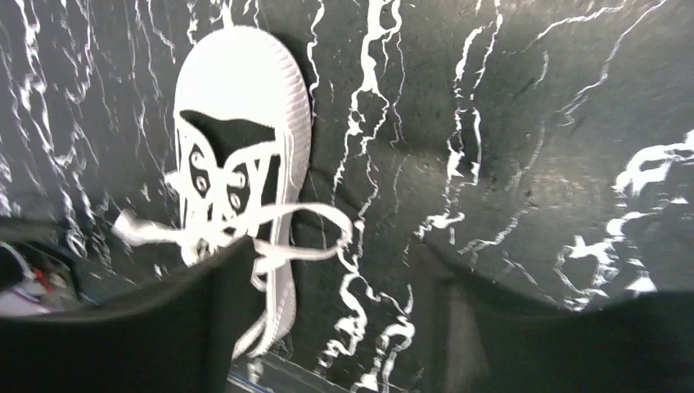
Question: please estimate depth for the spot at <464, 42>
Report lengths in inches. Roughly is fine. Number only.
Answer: 7

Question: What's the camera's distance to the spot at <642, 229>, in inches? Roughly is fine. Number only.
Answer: 7

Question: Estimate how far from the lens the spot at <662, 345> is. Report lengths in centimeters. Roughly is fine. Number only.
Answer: 3

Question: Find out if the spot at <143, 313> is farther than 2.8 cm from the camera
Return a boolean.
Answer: True

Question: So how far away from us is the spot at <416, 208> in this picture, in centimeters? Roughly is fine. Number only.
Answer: 23

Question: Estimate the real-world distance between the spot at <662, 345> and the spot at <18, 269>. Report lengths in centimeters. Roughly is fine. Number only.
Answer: 64

